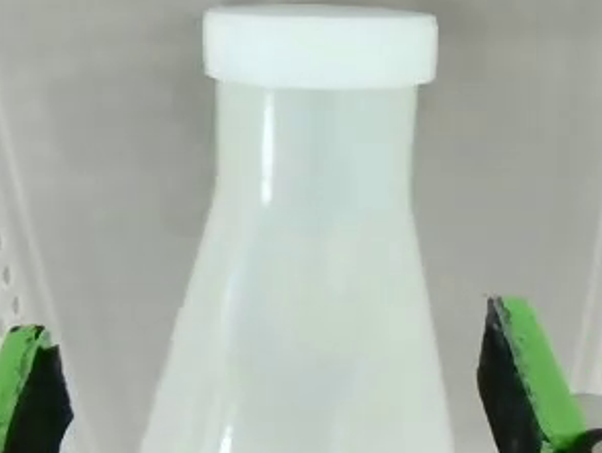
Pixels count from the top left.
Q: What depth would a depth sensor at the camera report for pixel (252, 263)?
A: approx. 159 millimetres
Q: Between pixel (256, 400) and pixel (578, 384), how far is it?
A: approx. 140 millimetres
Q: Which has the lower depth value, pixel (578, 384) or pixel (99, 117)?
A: pixel (99, 117)
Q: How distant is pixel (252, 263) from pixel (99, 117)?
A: approx. 76 millimetres
